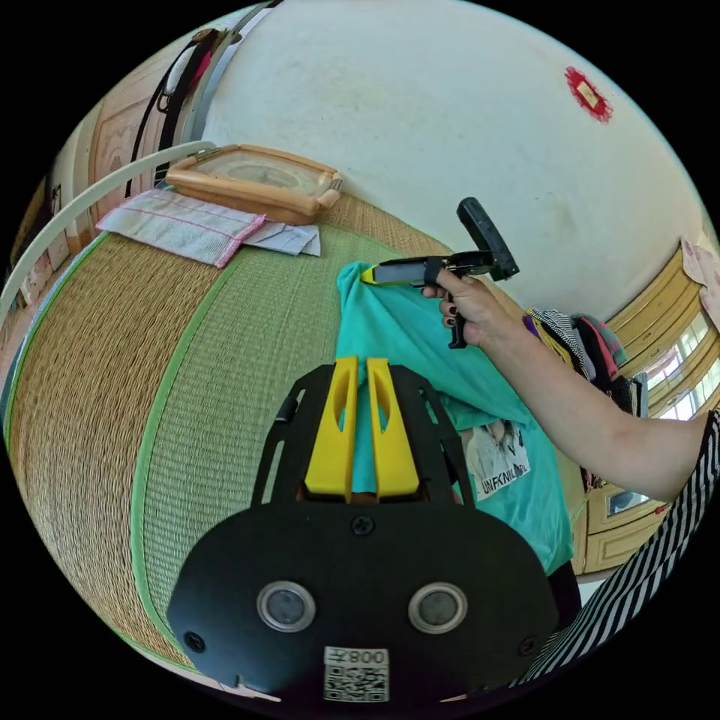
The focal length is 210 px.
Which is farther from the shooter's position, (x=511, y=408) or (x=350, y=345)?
(x=511, y=408)

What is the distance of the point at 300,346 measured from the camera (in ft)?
1.044

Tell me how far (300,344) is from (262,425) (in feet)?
0.449

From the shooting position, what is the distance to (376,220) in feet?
2.334

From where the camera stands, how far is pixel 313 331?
1.124 feet

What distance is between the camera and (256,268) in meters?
0.350

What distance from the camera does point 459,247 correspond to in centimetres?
96.0

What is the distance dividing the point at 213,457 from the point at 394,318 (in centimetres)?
39.4

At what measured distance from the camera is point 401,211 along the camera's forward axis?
2.666ft

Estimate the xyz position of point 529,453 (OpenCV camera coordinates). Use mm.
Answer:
(491, 256, 477)

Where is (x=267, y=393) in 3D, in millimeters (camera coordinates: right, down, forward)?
(-127, 35, 261)

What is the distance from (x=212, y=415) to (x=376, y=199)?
1.001m

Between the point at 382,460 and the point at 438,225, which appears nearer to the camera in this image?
the point at 382,460

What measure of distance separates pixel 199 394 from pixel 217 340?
0.083m

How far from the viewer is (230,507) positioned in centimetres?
17.5

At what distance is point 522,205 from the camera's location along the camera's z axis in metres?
0.681

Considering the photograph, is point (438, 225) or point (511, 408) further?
point (438, 225)

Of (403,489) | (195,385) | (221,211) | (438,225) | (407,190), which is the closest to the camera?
(403,489)

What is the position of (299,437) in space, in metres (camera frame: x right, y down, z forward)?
(-0.025, 0.027, 0.077)

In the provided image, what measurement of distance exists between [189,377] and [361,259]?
1.575 feet

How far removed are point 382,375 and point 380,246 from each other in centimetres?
63.0

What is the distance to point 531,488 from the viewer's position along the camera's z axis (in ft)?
1.340

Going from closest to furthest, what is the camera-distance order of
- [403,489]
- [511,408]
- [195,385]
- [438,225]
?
[403,489] < [195,385] < [511,408] < [438,225]
